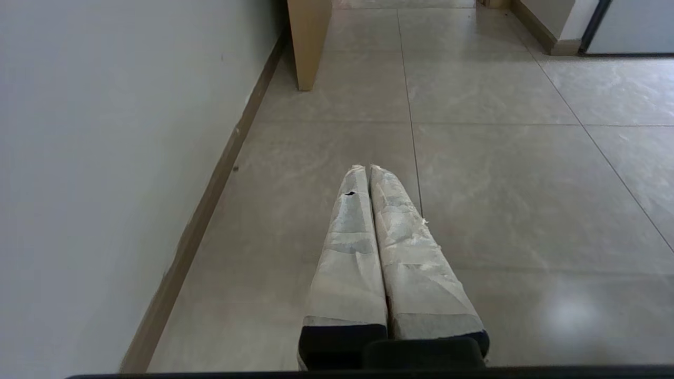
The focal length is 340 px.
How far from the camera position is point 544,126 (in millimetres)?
1219

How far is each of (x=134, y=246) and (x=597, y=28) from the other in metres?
1.91

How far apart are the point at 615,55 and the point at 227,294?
6.322ft

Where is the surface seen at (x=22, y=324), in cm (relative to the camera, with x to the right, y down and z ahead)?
(-41.4, 17.0, 45.3)

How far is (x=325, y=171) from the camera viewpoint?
1.09m

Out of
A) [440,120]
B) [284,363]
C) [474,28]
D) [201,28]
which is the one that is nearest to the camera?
[284,363]

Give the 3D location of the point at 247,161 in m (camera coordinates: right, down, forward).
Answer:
(-0.297, -0.115, 1.144)

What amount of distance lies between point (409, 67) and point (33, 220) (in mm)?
1462

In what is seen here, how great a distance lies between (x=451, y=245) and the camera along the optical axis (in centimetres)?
88.2

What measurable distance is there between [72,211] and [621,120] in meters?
1.62

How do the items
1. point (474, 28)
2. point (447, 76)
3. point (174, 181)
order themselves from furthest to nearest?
1. point (474, 28)
2. point (447, 76)
3. point (174, 181)

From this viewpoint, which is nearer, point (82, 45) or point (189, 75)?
point (82, 45)

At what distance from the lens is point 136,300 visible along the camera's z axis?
26.83 inches

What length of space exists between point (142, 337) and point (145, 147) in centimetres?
38.6

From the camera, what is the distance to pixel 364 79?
1.50 m

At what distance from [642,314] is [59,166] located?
44.77 inches

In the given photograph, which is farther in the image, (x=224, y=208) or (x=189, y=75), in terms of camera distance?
(x=224, y=208)

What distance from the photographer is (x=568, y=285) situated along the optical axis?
2.601 feet

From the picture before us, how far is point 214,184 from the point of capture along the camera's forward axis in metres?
1.00

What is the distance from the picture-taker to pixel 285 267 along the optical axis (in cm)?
85.6

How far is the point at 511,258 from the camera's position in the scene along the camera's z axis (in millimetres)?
849

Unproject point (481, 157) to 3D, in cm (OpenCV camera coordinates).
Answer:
(47.1, -12.5, 111.4)

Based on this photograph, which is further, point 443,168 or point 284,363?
point 443,168
